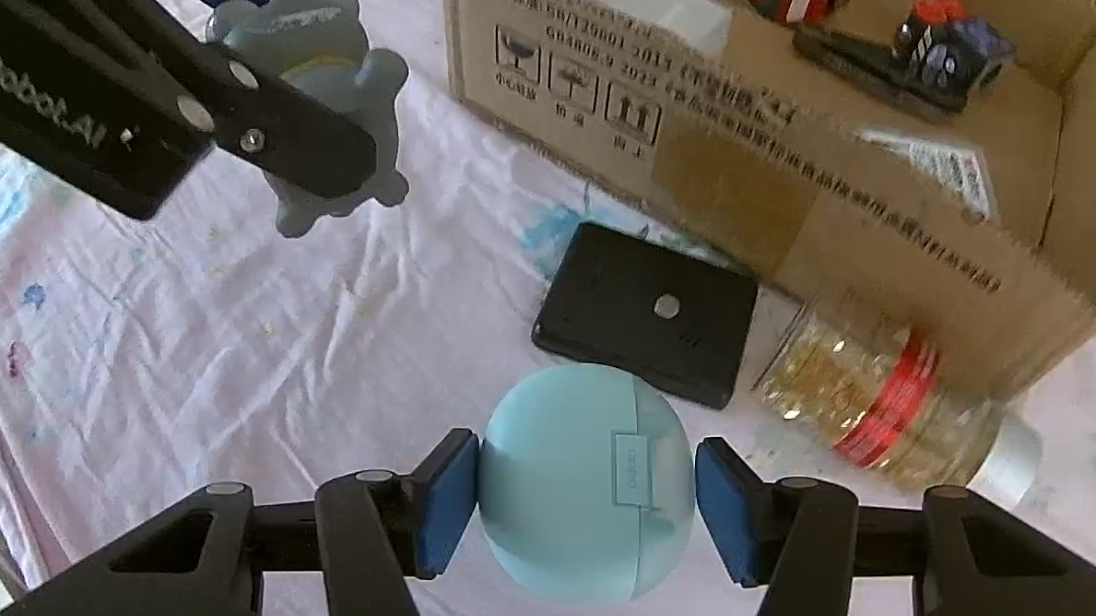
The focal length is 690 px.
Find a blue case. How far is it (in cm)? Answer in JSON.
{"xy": [584, 495], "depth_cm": 12.8}
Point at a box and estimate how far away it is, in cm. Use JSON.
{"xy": [796, 173], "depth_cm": 19.6}
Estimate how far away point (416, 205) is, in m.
0.247
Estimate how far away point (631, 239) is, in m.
0.239
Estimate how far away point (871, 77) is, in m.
0.279
